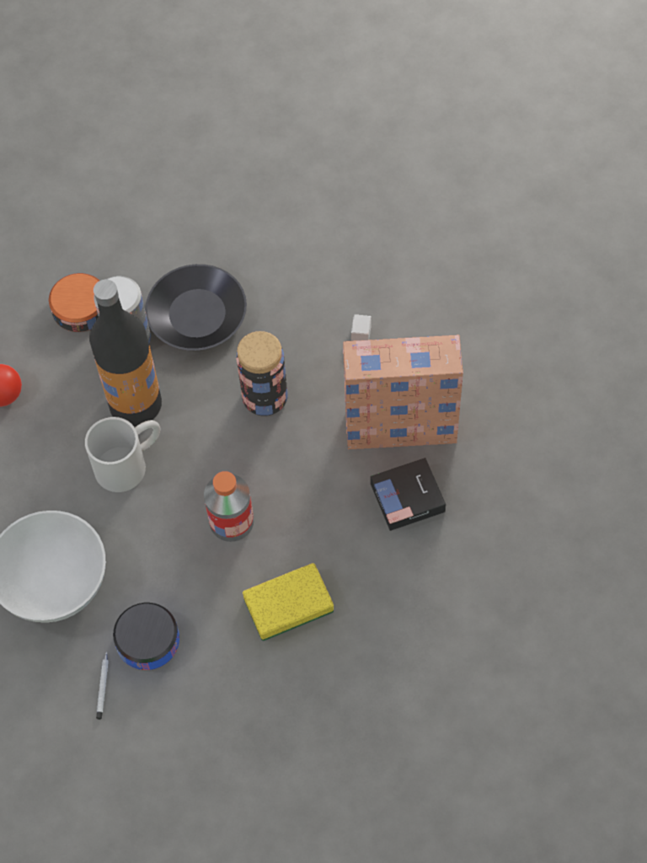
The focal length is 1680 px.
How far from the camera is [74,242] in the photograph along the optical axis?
252.8 cm

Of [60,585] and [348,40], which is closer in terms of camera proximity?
[60,585]

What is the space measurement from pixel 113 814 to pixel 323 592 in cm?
39.5

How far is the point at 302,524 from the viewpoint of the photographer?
2.30 m

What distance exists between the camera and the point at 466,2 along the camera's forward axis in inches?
107.33

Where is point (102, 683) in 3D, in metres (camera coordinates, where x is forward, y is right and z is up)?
(2.192, -0.289, -0.330)

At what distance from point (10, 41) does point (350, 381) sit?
0.95 metres

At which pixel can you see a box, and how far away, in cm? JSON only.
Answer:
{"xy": [408, 494], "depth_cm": 228.6}

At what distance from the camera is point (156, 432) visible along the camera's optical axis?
2323 mm

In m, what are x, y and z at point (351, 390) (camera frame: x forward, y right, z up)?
(2.201, 0.037, 0.054)

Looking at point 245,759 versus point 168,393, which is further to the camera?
point 168,393

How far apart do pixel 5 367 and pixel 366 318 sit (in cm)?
51.8

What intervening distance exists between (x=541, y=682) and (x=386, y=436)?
1.312 feet

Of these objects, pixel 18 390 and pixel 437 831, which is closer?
pixel 437 831

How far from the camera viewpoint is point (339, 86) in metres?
2.65

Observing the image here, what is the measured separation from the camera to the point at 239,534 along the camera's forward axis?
7.469 ft

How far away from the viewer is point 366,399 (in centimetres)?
222.6

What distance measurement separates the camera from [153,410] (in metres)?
2.36

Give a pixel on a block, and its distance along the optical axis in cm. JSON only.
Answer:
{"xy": [360, 328], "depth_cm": 240.8}
